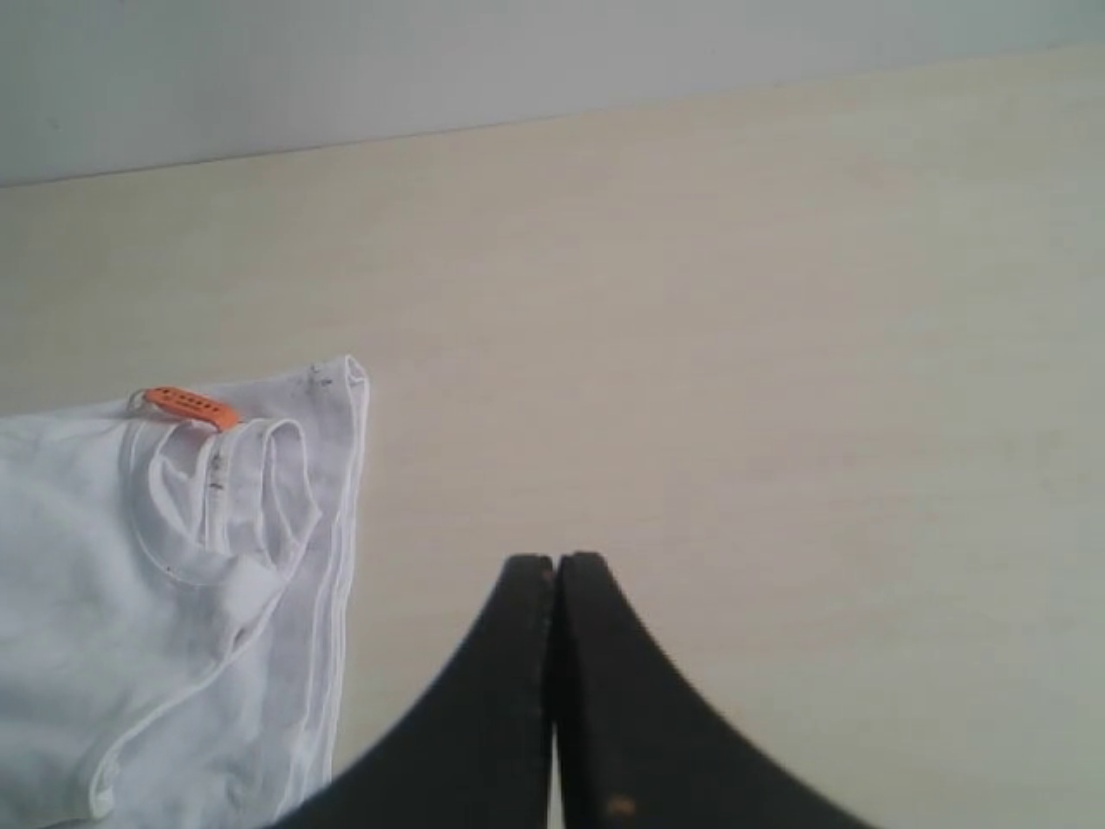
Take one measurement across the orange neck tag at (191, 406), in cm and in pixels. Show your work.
Physical span ≈ 5.2 cm
Edge pixels: (146, 391), (239, 422)
Span in pixels = √((239 - 146)² + (422 - 391)²) = 98 px
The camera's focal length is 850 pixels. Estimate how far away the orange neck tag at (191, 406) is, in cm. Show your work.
Depth = focal length × physical span / span in pixels = 850 × 5.2 / 98 = 45.1 cm
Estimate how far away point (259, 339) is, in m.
0.509
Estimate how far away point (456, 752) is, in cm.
7.0
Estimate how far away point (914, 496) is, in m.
0.389
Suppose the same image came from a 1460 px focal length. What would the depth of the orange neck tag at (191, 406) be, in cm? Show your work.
Depth = focal length × physical span / span in pixels = 1460 × 5.2 / 98 = 77.5 cm
